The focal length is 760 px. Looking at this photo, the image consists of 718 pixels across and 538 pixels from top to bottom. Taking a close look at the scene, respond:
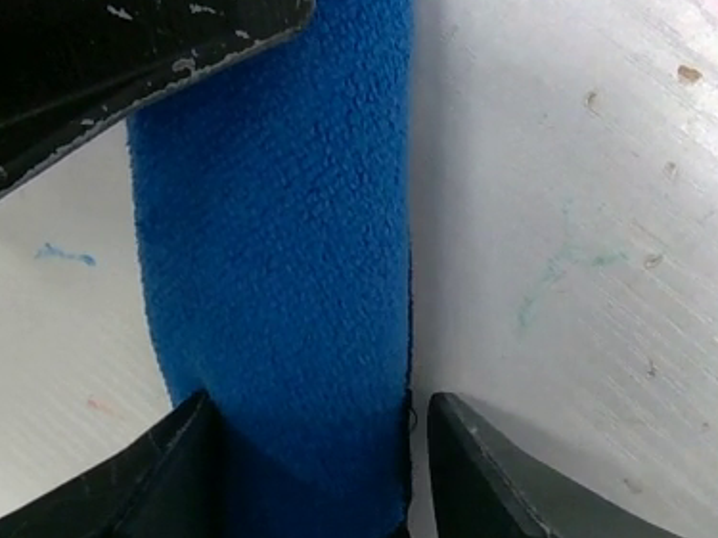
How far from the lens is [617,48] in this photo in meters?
0.131

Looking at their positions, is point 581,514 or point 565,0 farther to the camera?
point 565,0

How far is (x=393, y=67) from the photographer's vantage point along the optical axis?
4.89 inches

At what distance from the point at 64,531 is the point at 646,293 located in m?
0.105

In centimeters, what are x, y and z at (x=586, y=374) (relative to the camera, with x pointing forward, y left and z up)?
(14.3, -4.3, -2.0)

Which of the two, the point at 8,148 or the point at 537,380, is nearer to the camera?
the point at 8,148

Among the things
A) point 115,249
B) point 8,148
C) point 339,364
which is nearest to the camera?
point 8,148

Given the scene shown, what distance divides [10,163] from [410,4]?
72mm

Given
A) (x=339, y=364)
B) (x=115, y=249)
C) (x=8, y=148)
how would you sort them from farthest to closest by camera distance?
(x=115, y=249), (x=339, y=364), (x=8, y=148)

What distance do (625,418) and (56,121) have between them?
0.111m

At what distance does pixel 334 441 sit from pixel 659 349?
0.202 ft

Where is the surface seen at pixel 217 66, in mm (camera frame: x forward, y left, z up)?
(99, 18, 26)

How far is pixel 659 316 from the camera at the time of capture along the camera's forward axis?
13.7 cm

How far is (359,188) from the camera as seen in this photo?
124 mm

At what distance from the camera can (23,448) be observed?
0.615 feet

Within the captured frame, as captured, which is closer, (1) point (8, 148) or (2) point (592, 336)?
(1) point (8, 148)

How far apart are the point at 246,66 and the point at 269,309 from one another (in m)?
0.039

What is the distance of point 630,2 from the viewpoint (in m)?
0.129

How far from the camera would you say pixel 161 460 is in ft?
0.334

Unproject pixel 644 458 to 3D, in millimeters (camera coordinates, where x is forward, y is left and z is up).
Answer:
(143, -54, -36)

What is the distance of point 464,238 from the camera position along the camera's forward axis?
145mm

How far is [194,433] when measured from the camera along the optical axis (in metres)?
0.117
